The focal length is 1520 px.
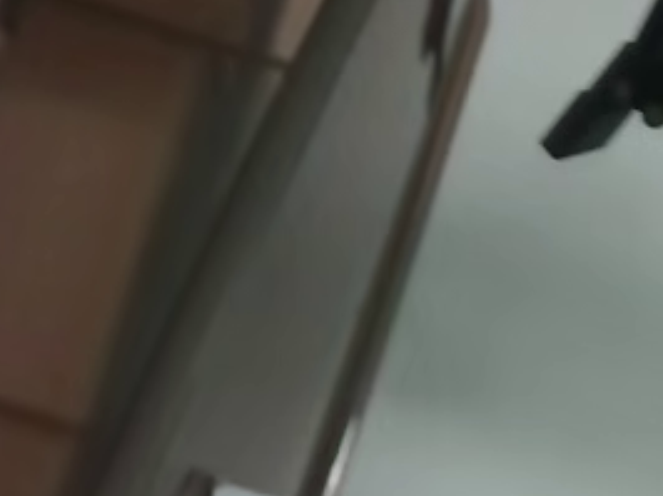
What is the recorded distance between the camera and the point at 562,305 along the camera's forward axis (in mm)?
473

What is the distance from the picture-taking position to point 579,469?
438 millimetres

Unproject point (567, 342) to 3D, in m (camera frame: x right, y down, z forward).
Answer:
(0.072, 0.029, 0.465)

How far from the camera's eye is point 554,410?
1.476ft

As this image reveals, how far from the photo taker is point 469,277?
478 mm

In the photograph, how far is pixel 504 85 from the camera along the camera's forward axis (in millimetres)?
518

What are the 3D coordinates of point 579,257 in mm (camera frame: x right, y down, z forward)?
(79, 3, 483)

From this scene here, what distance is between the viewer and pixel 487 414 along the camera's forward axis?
0.448m

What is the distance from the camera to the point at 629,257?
0.484m

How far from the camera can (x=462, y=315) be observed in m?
0.470

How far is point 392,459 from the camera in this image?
1.437 ft
